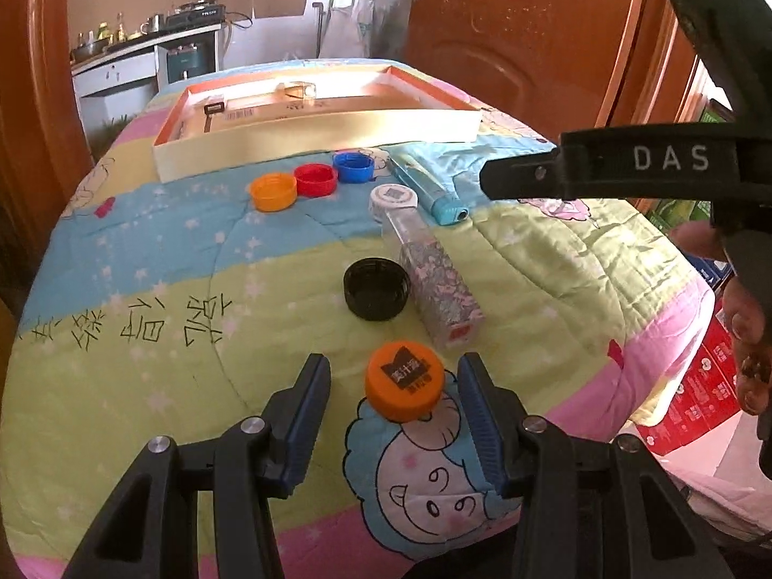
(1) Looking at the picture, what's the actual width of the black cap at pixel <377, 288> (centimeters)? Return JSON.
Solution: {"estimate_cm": 3.0}
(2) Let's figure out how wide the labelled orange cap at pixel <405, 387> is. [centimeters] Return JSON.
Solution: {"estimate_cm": 2.8}
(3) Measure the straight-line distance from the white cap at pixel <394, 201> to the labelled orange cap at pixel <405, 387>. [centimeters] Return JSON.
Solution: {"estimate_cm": 11.5}
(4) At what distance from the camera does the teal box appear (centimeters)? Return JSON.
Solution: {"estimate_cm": 21.6}
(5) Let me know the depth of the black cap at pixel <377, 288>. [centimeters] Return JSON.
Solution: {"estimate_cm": 14.9}
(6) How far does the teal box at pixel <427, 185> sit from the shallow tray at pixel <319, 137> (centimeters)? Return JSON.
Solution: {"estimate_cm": 10.2}
